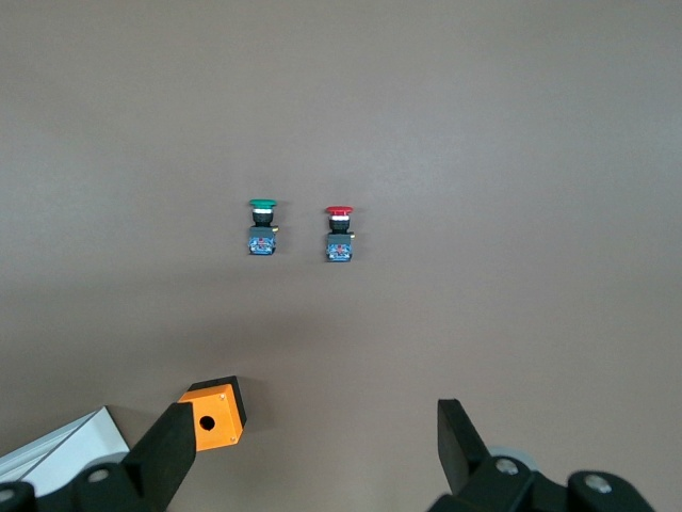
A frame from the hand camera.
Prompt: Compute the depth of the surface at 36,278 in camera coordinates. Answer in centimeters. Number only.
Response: 61.6

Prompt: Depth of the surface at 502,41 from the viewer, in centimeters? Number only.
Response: 58.2

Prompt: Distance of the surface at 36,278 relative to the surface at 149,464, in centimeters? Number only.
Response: 64.5

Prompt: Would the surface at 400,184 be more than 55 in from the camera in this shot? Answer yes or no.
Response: no

